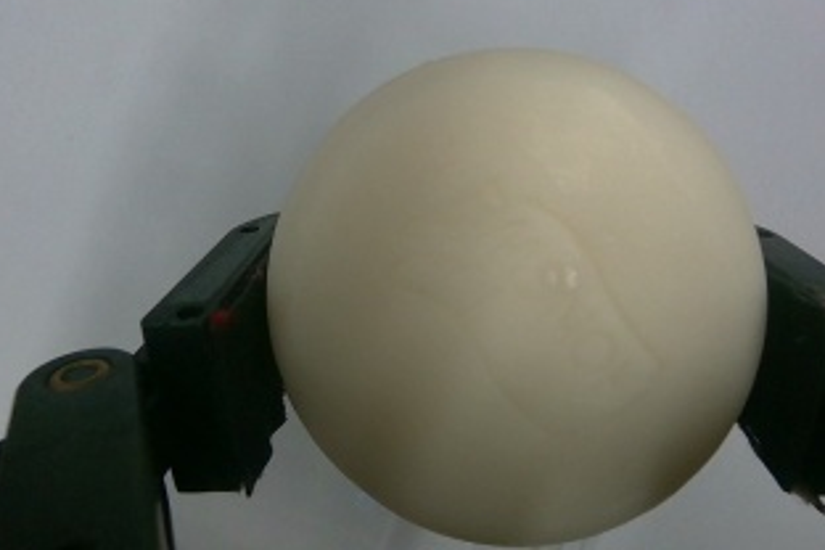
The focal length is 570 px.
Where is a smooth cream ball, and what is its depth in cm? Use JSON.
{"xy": [519, 294], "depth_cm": 6.6}
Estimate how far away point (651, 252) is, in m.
0.068
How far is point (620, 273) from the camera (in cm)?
6.7
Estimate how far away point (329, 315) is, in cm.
7.2
